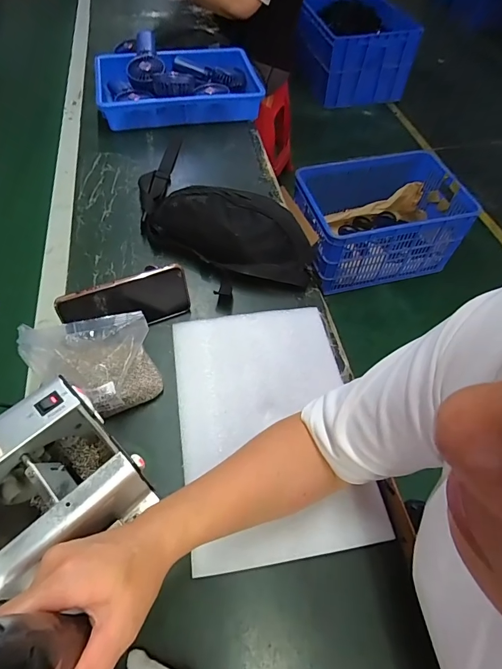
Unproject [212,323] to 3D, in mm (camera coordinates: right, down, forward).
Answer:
(-56, -16, 547)

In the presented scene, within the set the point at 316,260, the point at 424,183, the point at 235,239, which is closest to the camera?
the point at 235,239

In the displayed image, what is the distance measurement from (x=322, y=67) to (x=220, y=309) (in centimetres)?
212.4

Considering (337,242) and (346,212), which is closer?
(337,242)

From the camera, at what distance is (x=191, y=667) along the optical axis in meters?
0.351

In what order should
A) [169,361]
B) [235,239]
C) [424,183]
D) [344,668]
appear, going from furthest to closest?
[424,183] > [235,239] > [169,361] > [344,668]

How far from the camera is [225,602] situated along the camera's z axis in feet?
1.230

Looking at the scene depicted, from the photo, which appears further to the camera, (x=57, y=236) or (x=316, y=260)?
(x=316, y=260)

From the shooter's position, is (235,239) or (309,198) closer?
(235,239)

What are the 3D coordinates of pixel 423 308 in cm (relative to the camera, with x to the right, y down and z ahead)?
(70.5, -10.8, 153.3)

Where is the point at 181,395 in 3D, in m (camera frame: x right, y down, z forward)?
(-0.091, 0.080, 0.487)

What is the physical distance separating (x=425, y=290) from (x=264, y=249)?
1.187m

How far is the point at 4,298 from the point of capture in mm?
1360

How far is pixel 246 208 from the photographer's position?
1.940ft

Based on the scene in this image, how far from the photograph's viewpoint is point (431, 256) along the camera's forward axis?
146.3 cm

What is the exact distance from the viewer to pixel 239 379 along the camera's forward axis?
50.3 cm

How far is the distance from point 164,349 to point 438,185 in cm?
140.6

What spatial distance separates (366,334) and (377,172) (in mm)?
656

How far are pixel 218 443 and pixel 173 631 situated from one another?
18.4 centimetres

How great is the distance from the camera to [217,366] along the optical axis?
1.675 ft

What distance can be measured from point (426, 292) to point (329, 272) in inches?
17.88

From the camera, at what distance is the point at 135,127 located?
82.2 centimetres

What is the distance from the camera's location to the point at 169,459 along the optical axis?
45.3 cm
